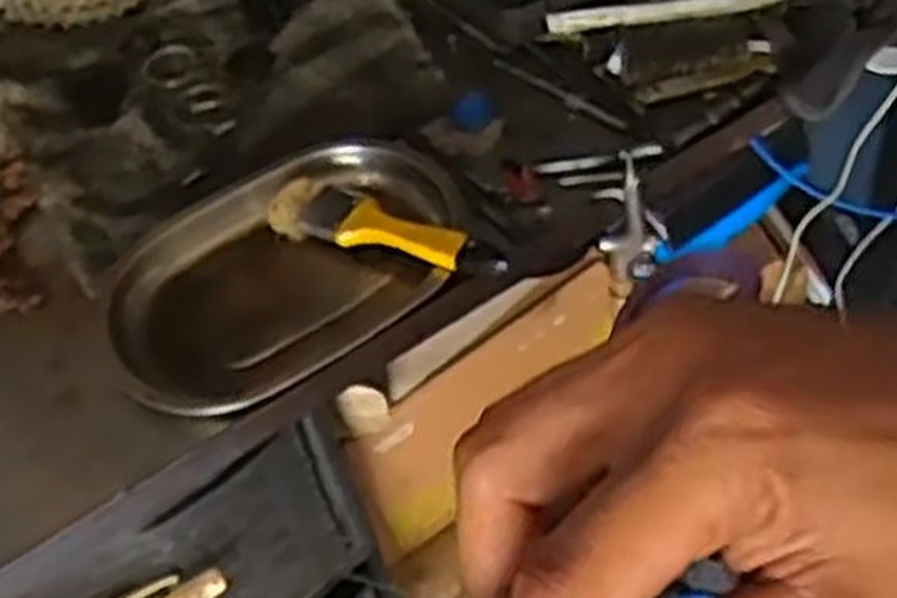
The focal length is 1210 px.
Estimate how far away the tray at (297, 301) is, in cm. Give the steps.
Opposite edges: (118, 366), (451, 180)
Real size: about 23.1 cm
Size in pixels = sqrt((451 - 118)^2 + (366 - 180)^2) = 381 px
Distance from the camera = focal length * real size / size in pixels = 1210 * 23.1 / 381 = 73.4 cm
